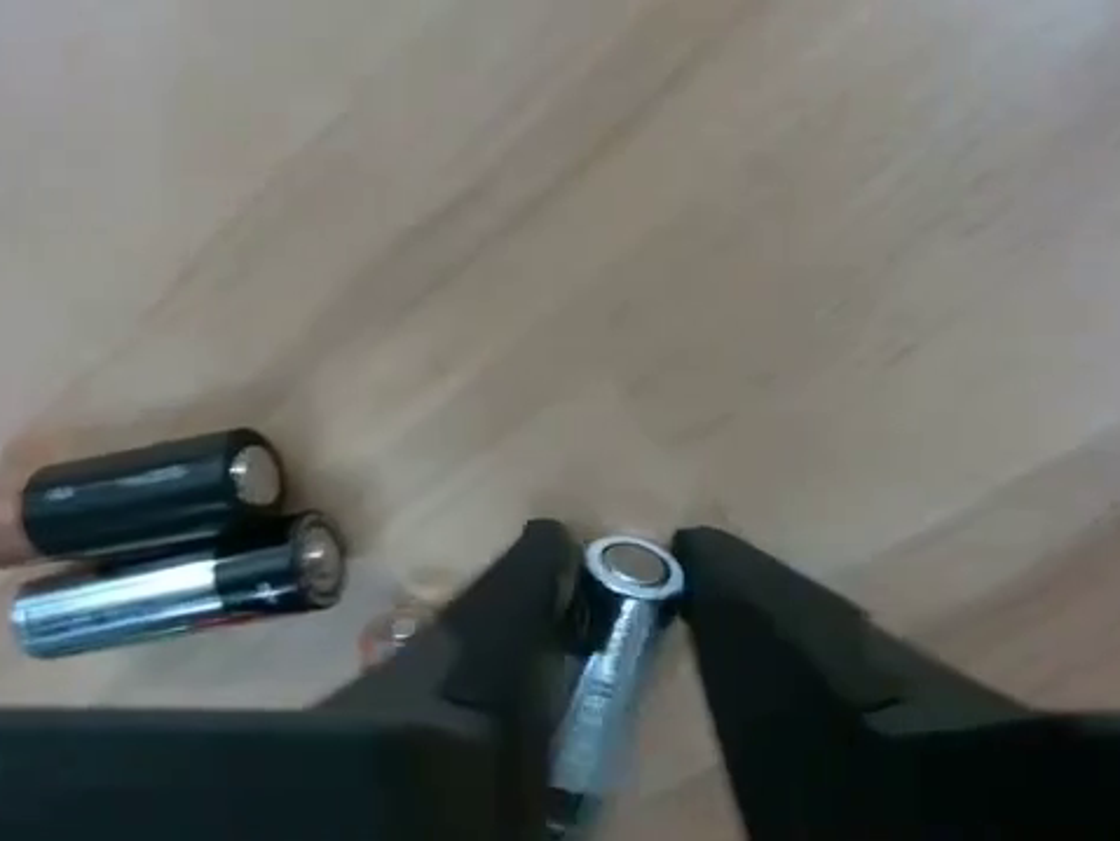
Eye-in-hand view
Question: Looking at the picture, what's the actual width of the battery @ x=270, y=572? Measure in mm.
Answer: 11 mm

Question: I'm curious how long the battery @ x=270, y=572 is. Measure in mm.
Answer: 49 mm

